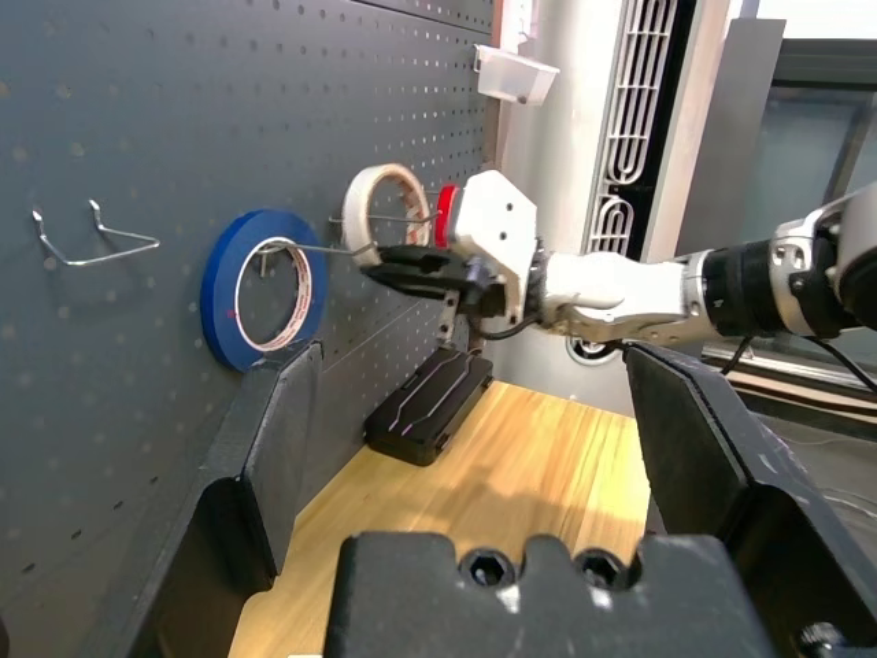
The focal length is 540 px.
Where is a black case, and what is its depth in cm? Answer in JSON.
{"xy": [428, 400], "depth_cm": 61.3}
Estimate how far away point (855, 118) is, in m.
1.582
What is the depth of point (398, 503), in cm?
50.7
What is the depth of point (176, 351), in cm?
32.6
